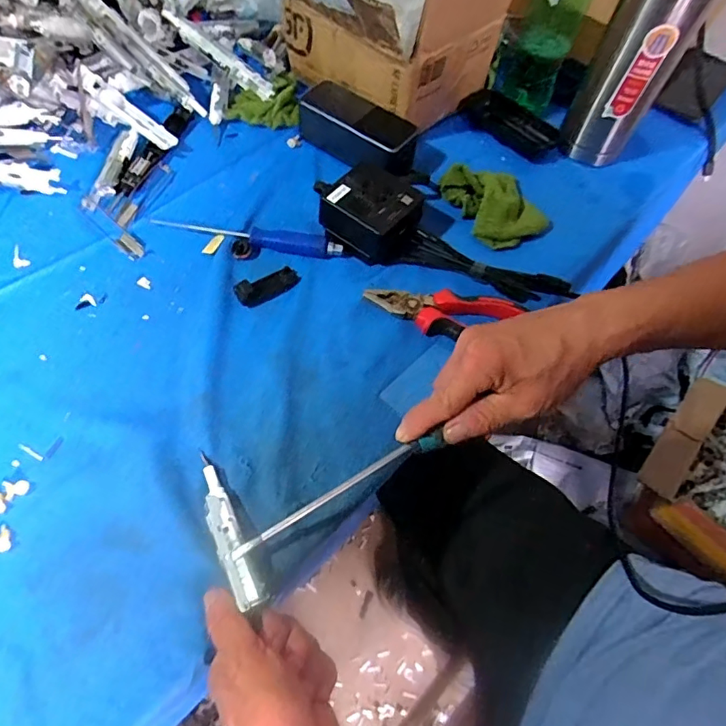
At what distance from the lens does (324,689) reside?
0.323 metres

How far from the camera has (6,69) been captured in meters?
0.479

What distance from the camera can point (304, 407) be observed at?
416mm

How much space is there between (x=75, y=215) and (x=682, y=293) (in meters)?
0.528

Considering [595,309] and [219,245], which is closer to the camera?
[595,309]

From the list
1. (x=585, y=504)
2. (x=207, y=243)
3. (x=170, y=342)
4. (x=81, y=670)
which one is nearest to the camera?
(x=81, y=670)

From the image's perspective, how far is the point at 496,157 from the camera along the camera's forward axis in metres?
0.576

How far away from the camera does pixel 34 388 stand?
40.7 centimetres

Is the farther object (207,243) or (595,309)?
(207,243)

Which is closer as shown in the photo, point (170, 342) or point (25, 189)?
point (170, 342)

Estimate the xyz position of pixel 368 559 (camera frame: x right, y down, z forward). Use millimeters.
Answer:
(10, 370, 946)

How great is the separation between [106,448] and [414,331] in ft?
0.879

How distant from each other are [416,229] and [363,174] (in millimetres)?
72

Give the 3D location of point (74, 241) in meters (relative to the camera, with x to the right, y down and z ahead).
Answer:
(-0.276, -0.117, 0.480)

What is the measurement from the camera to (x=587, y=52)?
1.908 feet

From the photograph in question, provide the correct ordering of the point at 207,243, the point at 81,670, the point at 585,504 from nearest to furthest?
the point at 81,670 → the point at 207,243 → the point at 585,504

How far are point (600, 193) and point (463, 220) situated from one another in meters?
0.174

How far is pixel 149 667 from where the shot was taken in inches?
12.63

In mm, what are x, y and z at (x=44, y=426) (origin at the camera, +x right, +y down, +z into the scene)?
(-249, 49, 392)

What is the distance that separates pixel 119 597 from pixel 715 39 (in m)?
0.945

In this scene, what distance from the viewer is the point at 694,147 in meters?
0.611

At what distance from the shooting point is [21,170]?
1.613ft

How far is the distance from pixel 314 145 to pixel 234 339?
259 mm
